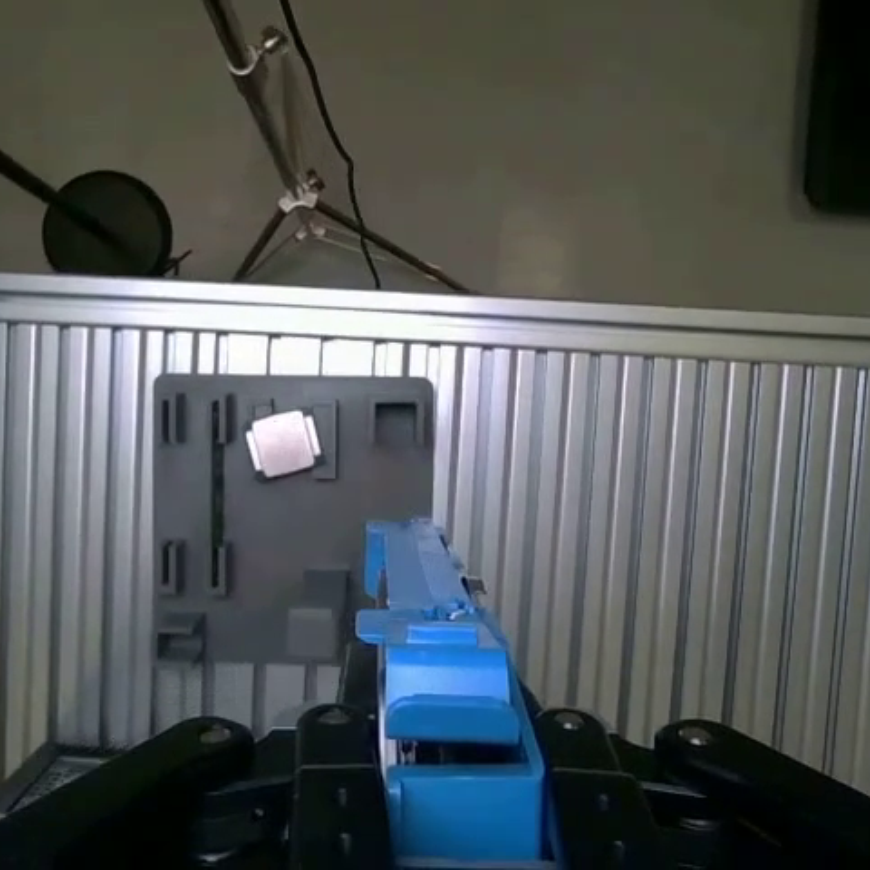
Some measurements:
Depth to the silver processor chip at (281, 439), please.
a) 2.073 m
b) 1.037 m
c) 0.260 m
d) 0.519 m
d)

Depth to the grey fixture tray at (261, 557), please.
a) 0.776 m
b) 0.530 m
b)

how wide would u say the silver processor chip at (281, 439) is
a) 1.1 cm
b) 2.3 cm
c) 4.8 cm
c)

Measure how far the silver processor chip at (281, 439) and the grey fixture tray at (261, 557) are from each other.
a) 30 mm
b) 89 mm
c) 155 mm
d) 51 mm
b)

